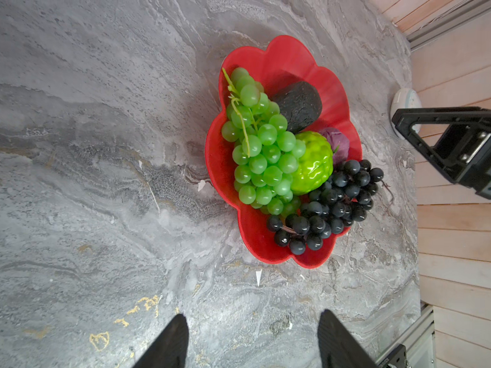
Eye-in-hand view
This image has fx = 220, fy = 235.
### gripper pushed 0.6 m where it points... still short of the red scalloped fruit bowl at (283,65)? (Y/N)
N

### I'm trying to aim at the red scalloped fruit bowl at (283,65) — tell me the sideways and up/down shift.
Right by 0.036 m; up by 0.103 m

